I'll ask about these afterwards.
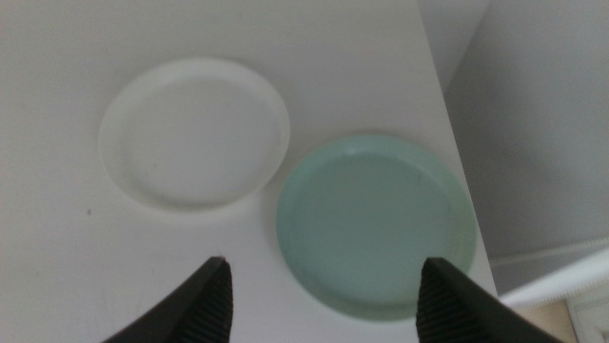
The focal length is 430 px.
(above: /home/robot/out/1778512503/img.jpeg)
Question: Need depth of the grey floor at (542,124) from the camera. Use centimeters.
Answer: 55.5 cm

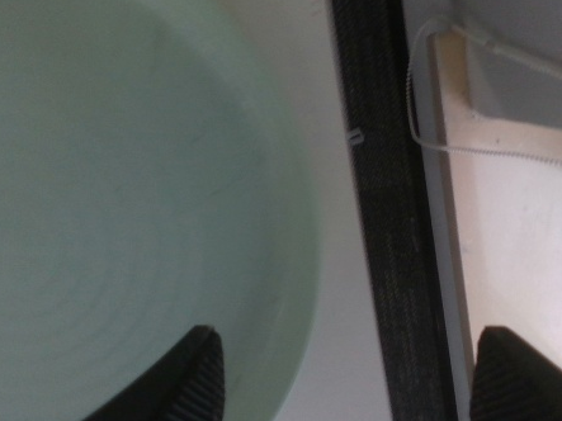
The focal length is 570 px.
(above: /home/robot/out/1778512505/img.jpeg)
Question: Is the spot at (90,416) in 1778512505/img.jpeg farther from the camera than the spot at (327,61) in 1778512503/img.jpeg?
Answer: nope

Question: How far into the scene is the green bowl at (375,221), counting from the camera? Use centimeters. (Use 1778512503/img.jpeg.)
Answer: 41.7 cm

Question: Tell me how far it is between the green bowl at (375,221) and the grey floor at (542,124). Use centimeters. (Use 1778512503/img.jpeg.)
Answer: 29.4 cm

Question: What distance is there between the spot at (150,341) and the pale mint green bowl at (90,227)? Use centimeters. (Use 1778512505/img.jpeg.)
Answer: 4.1 cm

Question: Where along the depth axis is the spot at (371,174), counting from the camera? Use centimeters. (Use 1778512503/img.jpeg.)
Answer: 43.9 cm

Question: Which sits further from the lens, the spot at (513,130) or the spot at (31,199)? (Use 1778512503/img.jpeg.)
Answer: the spot at (513,130)

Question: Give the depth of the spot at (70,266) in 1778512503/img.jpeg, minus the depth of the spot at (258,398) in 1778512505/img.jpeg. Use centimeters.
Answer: 19.4 cm

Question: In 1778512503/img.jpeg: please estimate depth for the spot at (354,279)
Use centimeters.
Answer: 39.4 cm

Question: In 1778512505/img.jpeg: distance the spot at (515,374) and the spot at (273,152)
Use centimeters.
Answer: 10.3 cm

